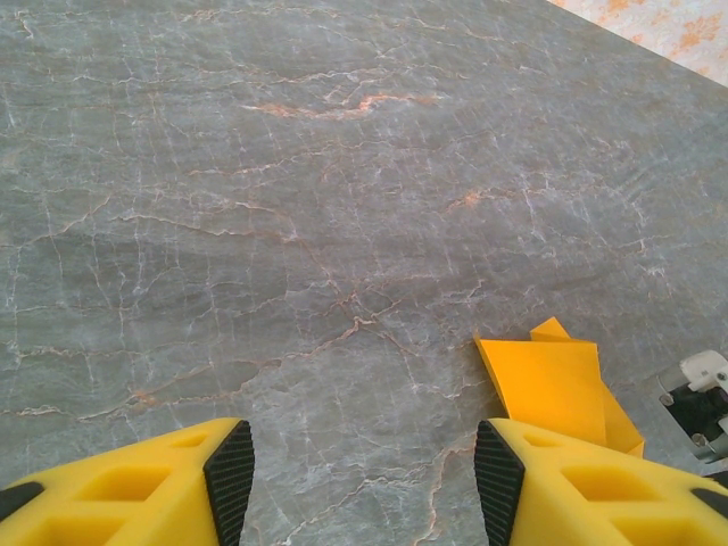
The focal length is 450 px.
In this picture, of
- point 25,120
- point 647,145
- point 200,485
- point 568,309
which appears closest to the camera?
point 200,485

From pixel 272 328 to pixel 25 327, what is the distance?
4.61 inches

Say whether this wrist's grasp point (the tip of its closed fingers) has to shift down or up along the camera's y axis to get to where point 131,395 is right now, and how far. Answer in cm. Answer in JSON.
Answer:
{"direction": "down", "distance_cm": 2.4}

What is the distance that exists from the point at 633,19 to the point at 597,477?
0.73 m

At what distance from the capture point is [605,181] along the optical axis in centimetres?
44.7

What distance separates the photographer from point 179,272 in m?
0.25

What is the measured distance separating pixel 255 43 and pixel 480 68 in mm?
226

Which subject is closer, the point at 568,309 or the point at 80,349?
the point at 80,349

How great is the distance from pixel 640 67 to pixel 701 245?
0.895ft

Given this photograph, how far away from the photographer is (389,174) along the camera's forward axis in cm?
33.6

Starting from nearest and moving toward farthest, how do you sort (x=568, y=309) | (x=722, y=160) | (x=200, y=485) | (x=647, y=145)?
(x=200, y=485), (x=568, y=309), (x=647, y=145), (x=722, y=160)

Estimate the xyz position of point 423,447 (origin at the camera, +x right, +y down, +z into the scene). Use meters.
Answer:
(0.038, 0.101, 0.260)

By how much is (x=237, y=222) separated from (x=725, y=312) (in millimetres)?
470

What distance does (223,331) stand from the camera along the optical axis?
24.2cm

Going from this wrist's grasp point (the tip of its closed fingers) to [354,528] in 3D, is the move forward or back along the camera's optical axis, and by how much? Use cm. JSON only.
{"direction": "forward", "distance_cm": 13.5}

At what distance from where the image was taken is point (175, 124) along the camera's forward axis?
28.2 cm

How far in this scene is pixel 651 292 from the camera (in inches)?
15.81

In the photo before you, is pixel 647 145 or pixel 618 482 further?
pixel 647 145

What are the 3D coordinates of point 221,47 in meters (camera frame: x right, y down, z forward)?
(-0.100, -0.165, 0.322)

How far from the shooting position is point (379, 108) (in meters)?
0.36

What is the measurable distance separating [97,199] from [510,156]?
0.33 metres

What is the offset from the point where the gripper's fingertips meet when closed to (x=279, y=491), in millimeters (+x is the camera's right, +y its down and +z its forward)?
(-41, 74, 128)

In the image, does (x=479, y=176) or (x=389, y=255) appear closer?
(x=389, y=255)

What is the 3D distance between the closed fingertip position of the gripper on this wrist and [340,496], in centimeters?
16.1

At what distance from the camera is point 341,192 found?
1.021 ft

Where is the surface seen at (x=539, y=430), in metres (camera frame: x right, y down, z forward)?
(0.034, 0.029, 0.083)

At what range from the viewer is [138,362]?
22.0 centimetres
